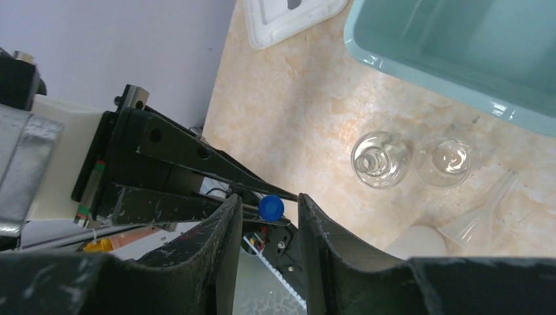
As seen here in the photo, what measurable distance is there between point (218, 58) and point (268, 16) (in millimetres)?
218

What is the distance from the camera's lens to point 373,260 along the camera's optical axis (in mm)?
67

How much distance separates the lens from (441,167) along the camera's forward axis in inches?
14.51

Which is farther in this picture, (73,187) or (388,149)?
(388,149)

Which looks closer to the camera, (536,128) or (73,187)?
(73,187)

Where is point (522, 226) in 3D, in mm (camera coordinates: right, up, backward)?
(279, -76, -319)

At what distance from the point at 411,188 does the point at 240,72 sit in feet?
1.340

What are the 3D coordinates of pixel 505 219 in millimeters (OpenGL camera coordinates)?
(267, -70, -329)

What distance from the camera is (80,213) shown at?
0.143 meters

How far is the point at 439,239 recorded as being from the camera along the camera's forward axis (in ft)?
1.208

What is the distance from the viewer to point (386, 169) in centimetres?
36.4

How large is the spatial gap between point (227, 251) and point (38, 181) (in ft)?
0.307

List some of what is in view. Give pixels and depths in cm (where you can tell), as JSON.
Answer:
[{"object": "clear funnel", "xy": [482, 217]}, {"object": "white lid", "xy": [288, 16], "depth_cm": 49.6}]

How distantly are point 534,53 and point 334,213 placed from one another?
0.331 metres

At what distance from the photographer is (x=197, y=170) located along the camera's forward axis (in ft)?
0.558

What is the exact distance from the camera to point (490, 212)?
33.8 centimetres

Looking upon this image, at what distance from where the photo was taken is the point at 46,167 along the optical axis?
0.124 m

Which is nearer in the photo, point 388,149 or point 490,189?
point 490,189
